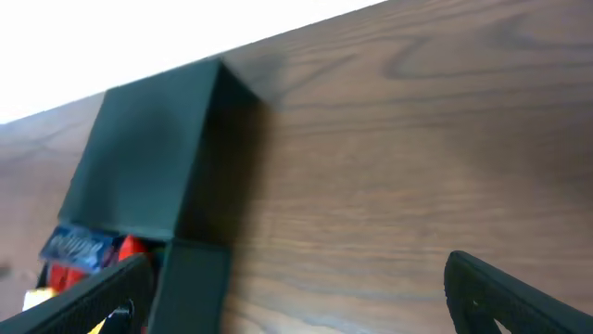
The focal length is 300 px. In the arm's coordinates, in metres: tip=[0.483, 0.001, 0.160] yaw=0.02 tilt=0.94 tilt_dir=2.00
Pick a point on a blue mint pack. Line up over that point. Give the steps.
Blue mint pack: pixel (79, 247)
Where the gripper would land: (398, 287)
Error right in the picture ≈ -0.291 m
Error up in the picture ≈ 0.036 m
Picture right, in the arm's axes = (cos(yaw), sin(yaw)) = (cos(0.02), sin(0.02)) = (1.000, 0.020)
Picture up, in the arm's axes = (-sin(yaw), cos(yaw)) = (-0.020, 1.000)
Move = error right × picture right + error up × picture up = -0.291 × (1.000, 0.020) + 0.036 × (-0.020, 1.000) = (-0.292, 0.030) m
Target = tip + move = (0.483, 0.001) + (-0.292, 0.030) = (0.191, 0.031) m
Length of the move = √((-0.292)² + 0.030²) = 0.294 m
Lined up before moving (within 0.02 m)? 0.294 ≥ 0.02, so no
